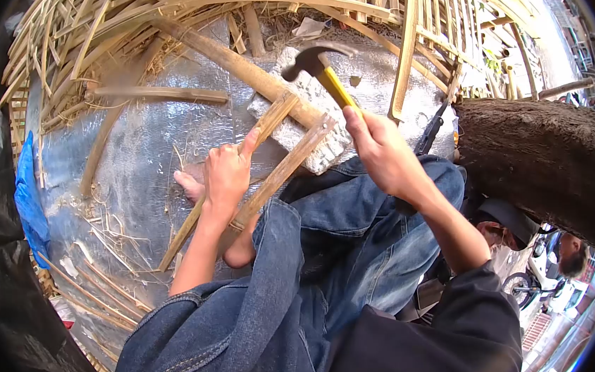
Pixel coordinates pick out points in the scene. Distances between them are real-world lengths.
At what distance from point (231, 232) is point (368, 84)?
42.7cm

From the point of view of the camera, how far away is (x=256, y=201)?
14.37 inches

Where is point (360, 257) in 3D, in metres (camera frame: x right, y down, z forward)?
(0.116, 0.133, 0.373)

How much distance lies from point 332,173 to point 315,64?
23.0 cm

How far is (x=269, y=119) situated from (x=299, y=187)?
0.150m

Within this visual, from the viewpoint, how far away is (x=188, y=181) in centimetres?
39.6

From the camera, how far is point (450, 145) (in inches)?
18.15

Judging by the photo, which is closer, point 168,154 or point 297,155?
point 297,155

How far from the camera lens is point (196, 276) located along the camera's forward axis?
30.5cm

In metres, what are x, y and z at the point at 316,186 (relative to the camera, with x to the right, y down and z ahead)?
(0.036, 0.002, 0.422)

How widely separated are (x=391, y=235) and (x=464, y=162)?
0.334 meters

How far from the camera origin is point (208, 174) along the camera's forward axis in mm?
327

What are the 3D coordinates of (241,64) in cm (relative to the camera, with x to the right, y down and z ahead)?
(-9.8, -21.2, 32.7)

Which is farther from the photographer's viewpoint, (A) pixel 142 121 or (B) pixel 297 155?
(A) pixel 142 121

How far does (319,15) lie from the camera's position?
42.5 centimetres

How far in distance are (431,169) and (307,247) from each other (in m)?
0.292

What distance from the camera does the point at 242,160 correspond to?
1.101 ft

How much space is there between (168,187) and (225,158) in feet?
0.718

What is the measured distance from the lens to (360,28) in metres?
0.339

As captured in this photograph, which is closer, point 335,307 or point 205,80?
point 335,307

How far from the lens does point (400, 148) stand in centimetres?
21.7
